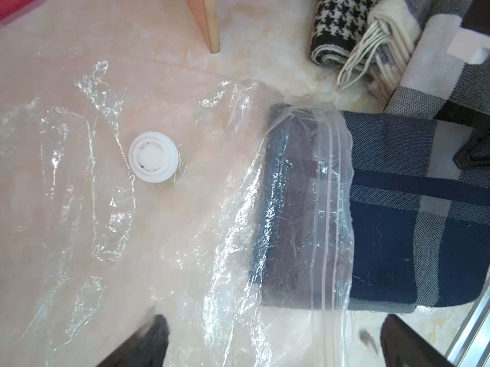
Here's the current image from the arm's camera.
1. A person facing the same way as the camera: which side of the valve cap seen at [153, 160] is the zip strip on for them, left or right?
right
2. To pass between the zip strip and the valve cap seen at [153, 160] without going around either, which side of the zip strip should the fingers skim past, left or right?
left
